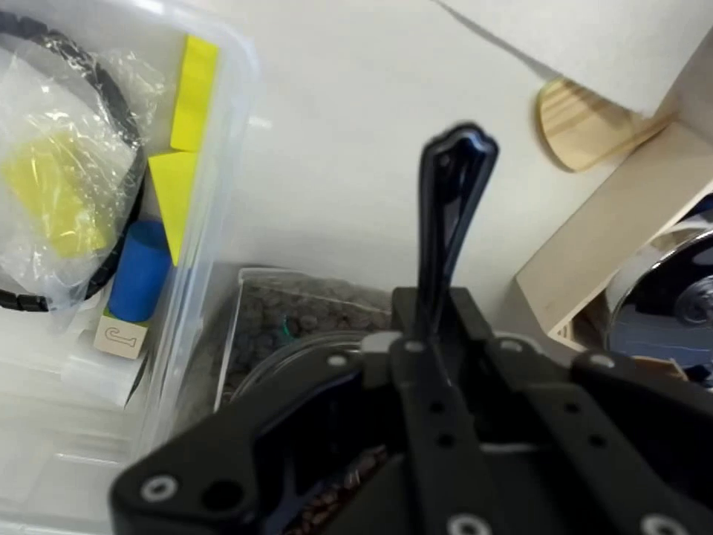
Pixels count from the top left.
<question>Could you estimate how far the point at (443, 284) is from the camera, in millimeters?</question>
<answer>151 millimeters</answer>
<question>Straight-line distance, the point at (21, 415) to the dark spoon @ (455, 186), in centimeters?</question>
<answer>42.7 centimeters</answer>
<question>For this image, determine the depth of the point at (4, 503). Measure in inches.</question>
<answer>14.5 inches</answer>
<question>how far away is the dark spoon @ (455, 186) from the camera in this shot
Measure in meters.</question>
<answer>0.144 meters</answer>
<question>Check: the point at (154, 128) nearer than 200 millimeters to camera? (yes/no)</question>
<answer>No</answer>
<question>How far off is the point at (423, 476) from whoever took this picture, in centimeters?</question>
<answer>7.8 centimeters</answer>
